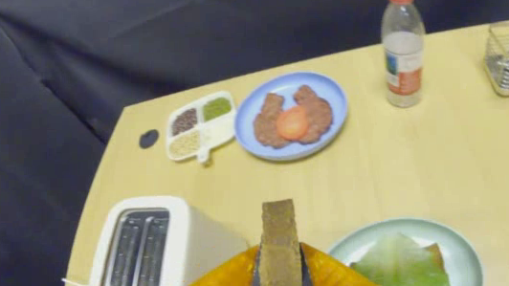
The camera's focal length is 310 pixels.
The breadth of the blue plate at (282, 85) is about 21.3 centimetres.
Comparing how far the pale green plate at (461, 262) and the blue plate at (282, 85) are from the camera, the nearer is the pale green plate.
